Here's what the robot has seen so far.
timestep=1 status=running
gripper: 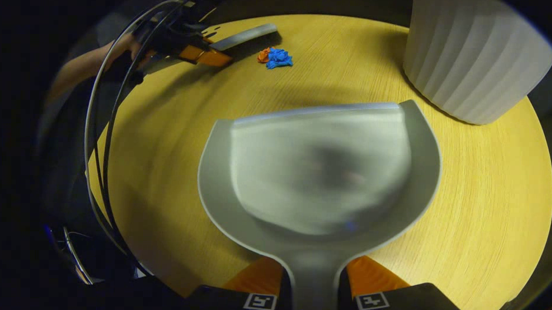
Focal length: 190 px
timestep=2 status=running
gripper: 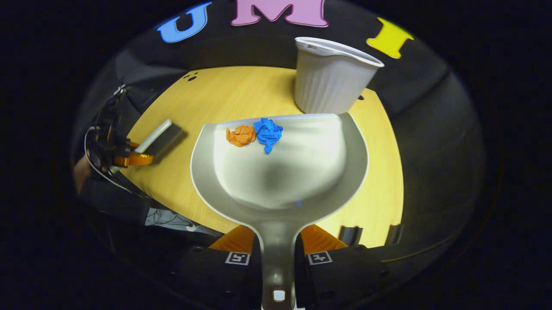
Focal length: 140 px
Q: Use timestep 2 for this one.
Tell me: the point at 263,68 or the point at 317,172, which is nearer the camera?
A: The point at 317,172
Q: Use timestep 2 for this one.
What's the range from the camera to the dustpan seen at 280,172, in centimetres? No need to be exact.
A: 16 centimeters
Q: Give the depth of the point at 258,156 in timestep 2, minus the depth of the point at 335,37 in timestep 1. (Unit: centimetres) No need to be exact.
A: -11 centimeters
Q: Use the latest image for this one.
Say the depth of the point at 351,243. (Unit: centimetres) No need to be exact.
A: 14 centimeters
